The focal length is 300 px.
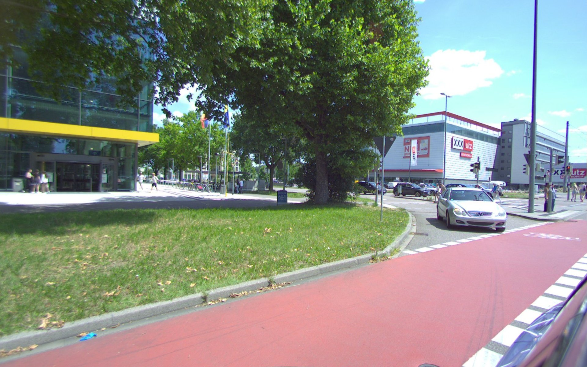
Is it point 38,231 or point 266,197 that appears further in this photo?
point 266,197

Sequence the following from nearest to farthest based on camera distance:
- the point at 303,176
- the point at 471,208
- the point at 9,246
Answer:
1. the point at 9,246
2. the point at 471,208
3. the point at 303,176

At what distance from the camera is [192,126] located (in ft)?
173

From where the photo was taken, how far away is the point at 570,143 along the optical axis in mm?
51607

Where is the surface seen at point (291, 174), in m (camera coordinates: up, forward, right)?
(0.33, 18.38, 0.14)

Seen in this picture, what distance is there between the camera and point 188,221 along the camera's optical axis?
8.29 m

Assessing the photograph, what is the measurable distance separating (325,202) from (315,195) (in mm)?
730

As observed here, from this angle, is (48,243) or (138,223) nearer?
(48,243)

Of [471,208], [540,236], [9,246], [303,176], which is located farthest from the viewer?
[303,176]

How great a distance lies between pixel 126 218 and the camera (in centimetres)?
886

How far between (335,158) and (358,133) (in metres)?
1.63

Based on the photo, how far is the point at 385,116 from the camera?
15.2 metres

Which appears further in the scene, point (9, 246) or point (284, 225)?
point (284, 225)

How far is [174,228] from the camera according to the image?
717 cm

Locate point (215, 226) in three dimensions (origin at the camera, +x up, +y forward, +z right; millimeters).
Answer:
(-1087, 7373, -1792)

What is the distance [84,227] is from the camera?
7.23 meters

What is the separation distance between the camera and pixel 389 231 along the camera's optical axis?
27.5ft

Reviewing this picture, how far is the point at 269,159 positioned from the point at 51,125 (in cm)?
2344

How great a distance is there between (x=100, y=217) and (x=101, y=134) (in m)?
19.0

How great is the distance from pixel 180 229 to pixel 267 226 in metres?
2.02

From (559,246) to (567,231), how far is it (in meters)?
3.36

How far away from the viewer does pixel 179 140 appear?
178 ft

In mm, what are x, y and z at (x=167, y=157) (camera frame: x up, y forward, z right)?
(4677, 64921, -26003)
